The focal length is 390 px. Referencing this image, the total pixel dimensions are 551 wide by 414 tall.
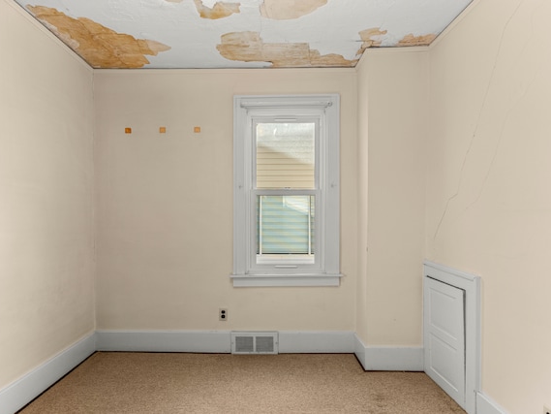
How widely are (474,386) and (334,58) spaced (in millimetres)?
2600

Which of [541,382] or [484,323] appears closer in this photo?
[541,382]

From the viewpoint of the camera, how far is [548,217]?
1.75 meters

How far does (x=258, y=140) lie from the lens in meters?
3.55

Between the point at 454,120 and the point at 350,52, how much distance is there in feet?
3.39

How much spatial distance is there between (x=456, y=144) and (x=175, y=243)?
2424 millimetres

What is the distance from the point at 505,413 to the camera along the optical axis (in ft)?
6.77

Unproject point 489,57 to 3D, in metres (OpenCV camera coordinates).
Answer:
(1.22, -0.85, 2.19)

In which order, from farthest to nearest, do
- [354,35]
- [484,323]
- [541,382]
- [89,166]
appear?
[89,166], [354,35], [484,323], [541,382]

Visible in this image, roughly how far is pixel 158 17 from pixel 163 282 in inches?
84.9

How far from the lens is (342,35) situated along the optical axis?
2.81 meters

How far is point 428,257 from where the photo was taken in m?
3.02

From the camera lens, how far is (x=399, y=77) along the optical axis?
3.07 meters

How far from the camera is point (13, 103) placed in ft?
7.89

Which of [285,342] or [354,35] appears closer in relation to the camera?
[354,35]

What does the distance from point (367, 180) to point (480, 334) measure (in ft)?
4.42

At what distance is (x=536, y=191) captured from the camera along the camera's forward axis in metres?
1.82

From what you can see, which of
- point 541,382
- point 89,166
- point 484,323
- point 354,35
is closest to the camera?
point 541,382

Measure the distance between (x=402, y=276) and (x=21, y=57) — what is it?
3.09 m

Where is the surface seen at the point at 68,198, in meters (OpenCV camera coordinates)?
(-1.63, -0.07, 3.06)

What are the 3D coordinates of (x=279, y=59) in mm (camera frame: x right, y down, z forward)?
(33, -1233, 3248)

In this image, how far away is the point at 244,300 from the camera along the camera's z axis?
349 cm
